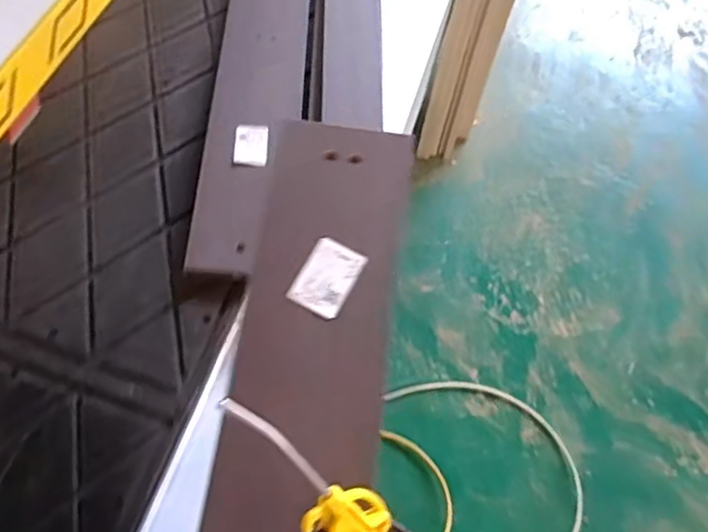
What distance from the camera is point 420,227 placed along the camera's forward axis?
5.525 ft

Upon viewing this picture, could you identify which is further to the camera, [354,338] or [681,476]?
[681,476]

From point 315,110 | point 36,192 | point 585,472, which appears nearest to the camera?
point 36,192

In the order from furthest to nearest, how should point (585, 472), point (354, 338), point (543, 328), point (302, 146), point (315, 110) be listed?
point (543, 328) > point (585, 472) > point (315, 110) > point (302, 146) > point (354, 338)

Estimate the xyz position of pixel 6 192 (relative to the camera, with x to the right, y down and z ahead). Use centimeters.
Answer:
(-42.3, -8.9, 71.3)

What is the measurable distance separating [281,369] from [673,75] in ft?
6.900

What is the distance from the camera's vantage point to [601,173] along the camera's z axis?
188.1cm

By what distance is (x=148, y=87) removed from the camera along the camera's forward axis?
818 mm

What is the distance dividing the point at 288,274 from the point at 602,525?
1.213 metres

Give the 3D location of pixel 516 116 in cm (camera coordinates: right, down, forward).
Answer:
(48.1, -45.1, 190.6)

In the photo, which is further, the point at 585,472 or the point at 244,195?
the point at 585,472

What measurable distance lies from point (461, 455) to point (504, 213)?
0.680m

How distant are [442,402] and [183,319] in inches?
38.25

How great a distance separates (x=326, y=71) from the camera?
81.8 cm

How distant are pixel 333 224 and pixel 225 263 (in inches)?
7.79

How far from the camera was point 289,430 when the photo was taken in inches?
18.46

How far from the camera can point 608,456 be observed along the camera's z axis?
148.6 cm

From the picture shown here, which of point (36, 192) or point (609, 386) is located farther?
point (609, 386)

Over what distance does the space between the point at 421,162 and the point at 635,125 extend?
28.93 inches

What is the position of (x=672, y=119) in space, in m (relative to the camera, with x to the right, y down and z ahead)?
(0.985, -0.460, 2.032)

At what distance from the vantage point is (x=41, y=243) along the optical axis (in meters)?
0.685

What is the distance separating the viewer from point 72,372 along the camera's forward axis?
0.620m

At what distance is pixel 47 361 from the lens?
2.030 ft
